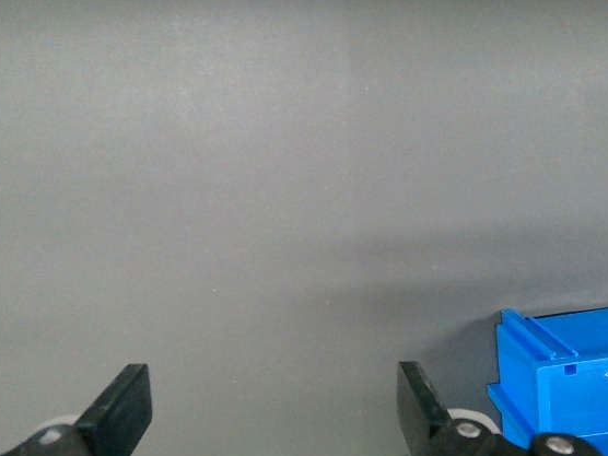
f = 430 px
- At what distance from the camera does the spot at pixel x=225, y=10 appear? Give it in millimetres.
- Its depth is about 522 millimetres.
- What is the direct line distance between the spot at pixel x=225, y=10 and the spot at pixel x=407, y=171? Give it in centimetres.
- About 30.5 centimetres, straight-line.
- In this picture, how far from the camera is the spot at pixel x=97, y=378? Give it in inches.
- Looks like 24.8 inches.
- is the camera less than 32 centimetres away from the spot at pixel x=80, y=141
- no
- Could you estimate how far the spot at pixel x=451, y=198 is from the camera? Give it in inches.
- Depth: 22.3 inches.
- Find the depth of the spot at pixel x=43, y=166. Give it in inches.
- About 22.2 inches from the camera.
